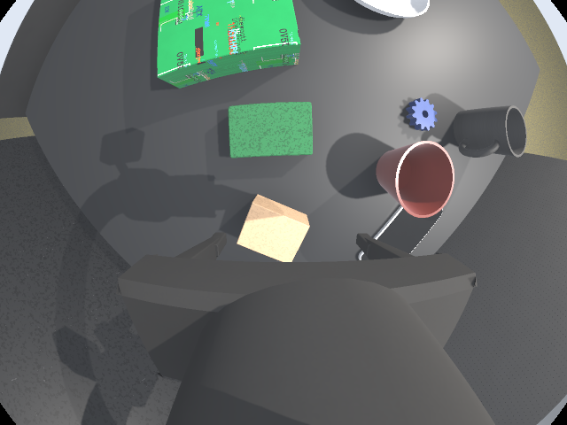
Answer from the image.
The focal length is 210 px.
**depth of the cup at (417, 177)
(in cm) Answer in a sentence.**
I'd estimate 24.4 cm.

**Between the sponge at (270, 129) and pixel (409, 181), which is nearer the lens? Answer in a sentence.**
The sponge at (270, 129) is in front.

**hey which is further back, the mug at (491, 131) or the phone at (404, 231)
Answer in a sentence.**
The farther one is the phone.

**Tell me the distance from the camera to the gear at (417, 114). (in cm) Tell me briefly.**
22.1 cm from the camera.

**Less than 40 cm from the camera: is that where pixel (468, 111) is?**
yes

**From where this photo was taken, how far away is the box at (273, 229)? (in cm) Answer in a sentence.**
The camera is 24.0 cm from the box at (273, 229).

